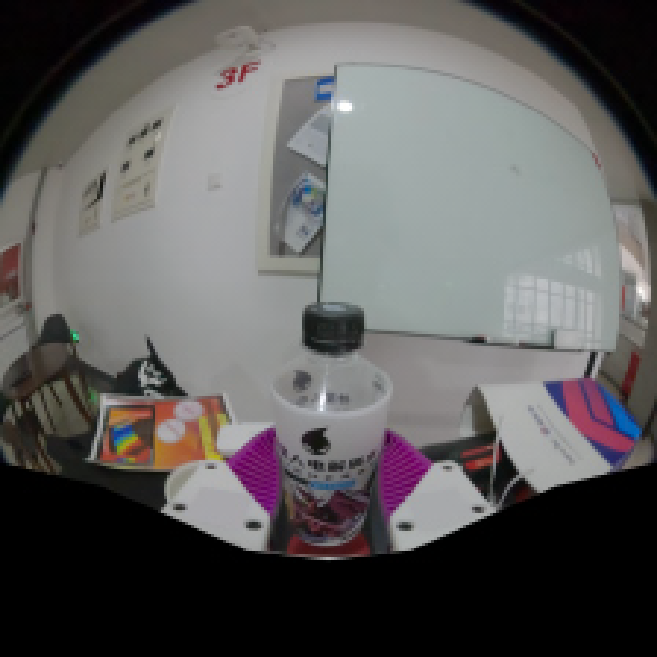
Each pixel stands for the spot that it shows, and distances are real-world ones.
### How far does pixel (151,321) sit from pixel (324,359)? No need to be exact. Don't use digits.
one thousand six hundred millimetres

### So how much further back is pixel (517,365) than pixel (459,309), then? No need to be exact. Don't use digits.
four hundred twenty-two millimetres

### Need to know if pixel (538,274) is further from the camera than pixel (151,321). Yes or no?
no

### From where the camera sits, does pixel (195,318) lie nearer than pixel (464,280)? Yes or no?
no

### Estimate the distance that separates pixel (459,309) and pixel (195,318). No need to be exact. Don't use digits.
one thousand two hundred eleven millimetres

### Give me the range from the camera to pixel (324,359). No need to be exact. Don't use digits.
one hundred six millimetres

